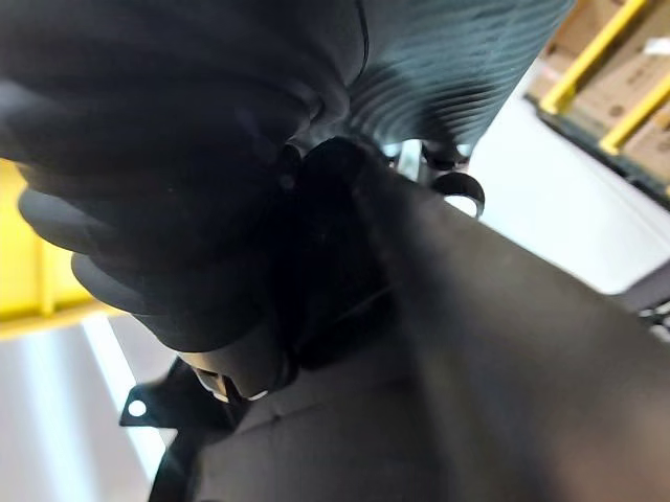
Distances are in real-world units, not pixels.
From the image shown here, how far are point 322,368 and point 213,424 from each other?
0.403ft

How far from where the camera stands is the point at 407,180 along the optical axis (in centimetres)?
7.7

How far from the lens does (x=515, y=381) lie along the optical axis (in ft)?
0.24

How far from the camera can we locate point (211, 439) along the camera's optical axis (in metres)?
0.17

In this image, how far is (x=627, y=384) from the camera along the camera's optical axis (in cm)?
6.6

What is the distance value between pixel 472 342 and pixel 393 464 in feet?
0.09

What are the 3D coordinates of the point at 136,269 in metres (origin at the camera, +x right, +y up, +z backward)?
(-0.032, -0.001, -0.054)

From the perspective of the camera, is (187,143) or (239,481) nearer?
(187,143)

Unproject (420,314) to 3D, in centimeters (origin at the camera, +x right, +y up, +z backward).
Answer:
(1.9, -1.0, -6.5)

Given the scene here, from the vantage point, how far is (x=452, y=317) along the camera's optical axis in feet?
0.20

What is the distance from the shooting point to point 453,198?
13.0 centimetres

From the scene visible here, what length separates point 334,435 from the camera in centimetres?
7.0

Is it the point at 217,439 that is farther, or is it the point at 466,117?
the point at 217,439

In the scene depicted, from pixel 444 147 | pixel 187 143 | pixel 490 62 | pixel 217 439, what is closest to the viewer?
pixel 187 143

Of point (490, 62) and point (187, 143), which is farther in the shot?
point (490, 62)

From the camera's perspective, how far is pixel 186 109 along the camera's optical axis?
0.04 m

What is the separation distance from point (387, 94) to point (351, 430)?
7.3 centimetres

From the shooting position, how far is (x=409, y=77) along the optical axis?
6.6cm

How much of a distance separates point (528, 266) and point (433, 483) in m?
0.06

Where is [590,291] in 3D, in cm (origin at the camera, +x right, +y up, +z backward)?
(6.6, -0.7, -8.0)

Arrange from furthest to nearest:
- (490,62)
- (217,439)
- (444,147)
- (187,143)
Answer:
(217,439), (444,147), (490,62), (187,143)

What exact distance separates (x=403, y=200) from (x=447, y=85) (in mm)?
27

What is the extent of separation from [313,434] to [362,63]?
0.256 feet
